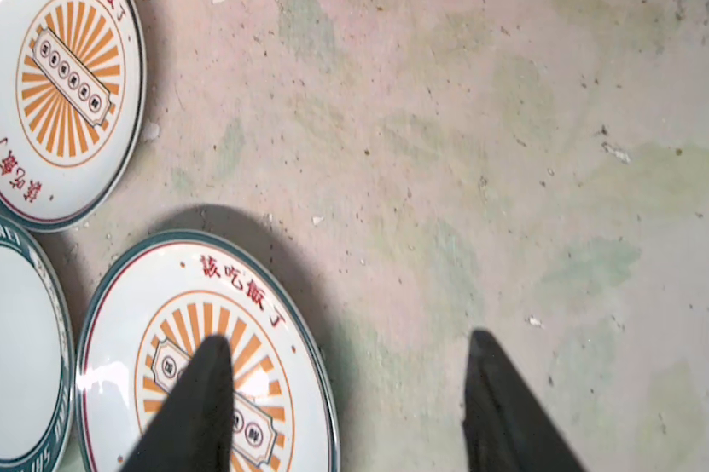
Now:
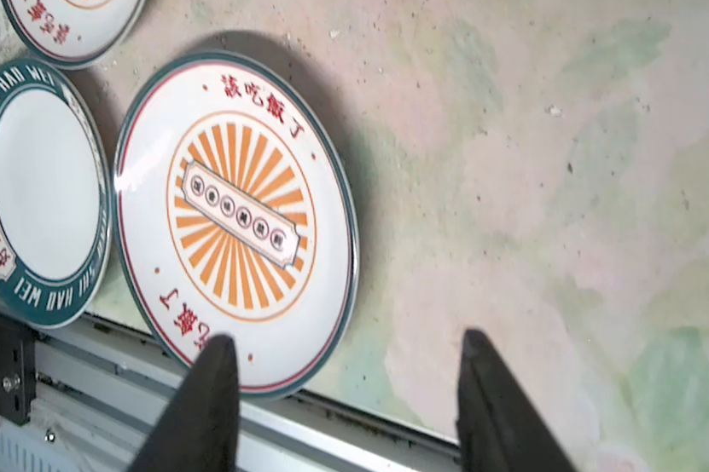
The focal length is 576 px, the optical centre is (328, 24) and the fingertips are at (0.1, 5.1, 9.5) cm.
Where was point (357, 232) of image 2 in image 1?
[337, 432]
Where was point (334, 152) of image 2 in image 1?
[314, 347]
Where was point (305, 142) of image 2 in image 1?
[285, 333]
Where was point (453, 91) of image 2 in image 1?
[435, 291]
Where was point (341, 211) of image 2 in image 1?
[320, 410]
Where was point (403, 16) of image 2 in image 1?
[386, 210]
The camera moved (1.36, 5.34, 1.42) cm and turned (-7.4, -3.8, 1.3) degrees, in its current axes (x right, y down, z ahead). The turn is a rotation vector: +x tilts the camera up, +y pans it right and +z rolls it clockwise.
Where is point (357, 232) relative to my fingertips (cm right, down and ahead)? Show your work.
Match in image 1: (337, 432)
Lens distortion: small, but non-square pixels can throw off triangulation
Depth by eye ~ 28.3 cm
Right of the camera ~ 1.4 cm
Down from the camera ~ 9.5 cm
Offset = (right, down, depth) - fingertips = (1.4, 9.5, 28.3) - (0.1, 5.1, 9.5) = (1.3, 4.4, 18.8) cm
Between the fingers? no
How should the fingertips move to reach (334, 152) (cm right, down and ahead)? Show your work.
Match in image 1: (314, 347)
Lens distortion: small, but non-square pixels can throw off triangulation
Depth by eye ~ 28.6 cm
Right of the camera ~ 0.3 cm
Down from the camera ~ 5.9 cm
Offset = (right, down, depth) - fingertips = (0.3, 5.9, 28.6) - (0.1, 5.1, 9.5) = (0.2, 0.8, 19.1) cm
Between the fingers? no
